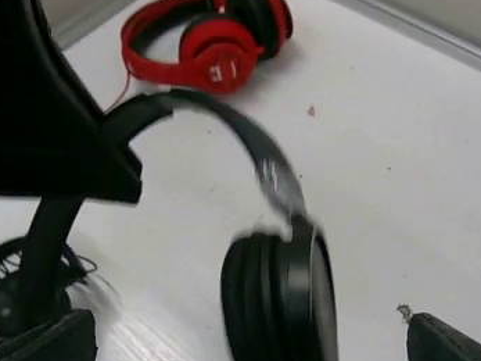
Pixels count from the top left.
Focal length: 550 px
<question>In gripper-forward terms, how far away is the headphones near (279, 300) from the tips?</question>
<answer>2.6 centimetres</answer>
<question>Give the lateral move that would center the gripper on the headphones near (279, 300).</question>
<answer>right 0.9 centimetres</answer>
